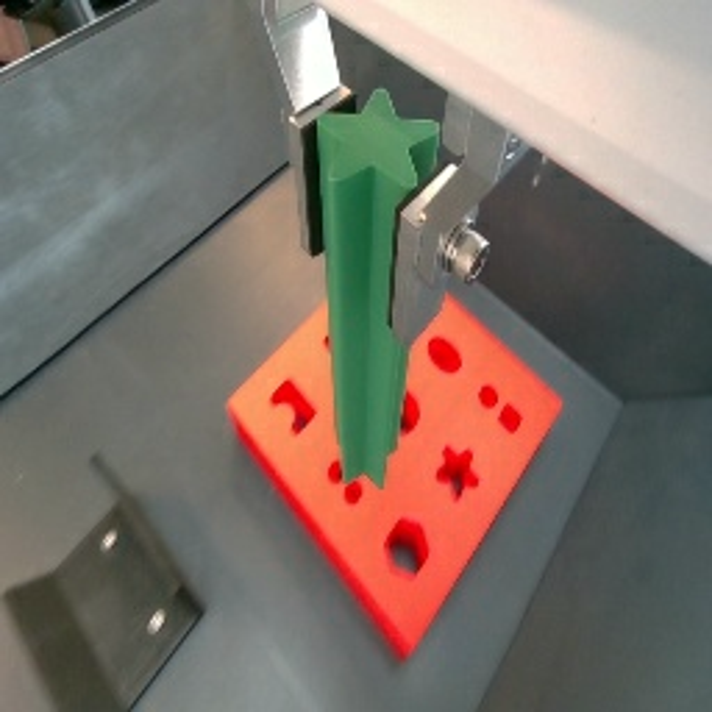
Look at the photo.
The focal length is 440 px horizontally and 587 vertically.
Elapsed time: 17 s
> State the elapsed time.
The elapsed time is 17 s.
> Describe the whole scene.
A gripper with two metal jaws holds a long green piece with a star-shaped cross-section above a red-orange block with variously shaped holes. The block rests on a grey surface with dark grey walls around it. A dark metal bracket with two screws or holes is at the lower left.
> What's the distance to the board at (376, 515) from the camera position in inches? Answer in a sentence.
The board at (376, 515) appears at a camera distance of 14.6 in.
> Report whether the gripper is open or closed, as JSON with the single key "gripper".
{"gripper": "closed"}
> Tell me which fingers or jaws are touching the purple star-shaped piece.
The star-shaped piece is green, not purple, and it sits between the two metal gripper jaws.
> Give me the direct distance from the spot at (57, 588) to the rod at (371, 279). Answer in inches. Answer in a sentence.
The direct distance between the spot at (57, 588) and the rod at (371, 279) works out to 15.5 in.
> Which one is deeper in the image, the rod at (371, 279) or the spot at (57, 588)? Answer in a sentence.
Checking the spot at (57, 588) against the rod at (371, 279), the farther from the camera turns out to be the spot at (57, 588).
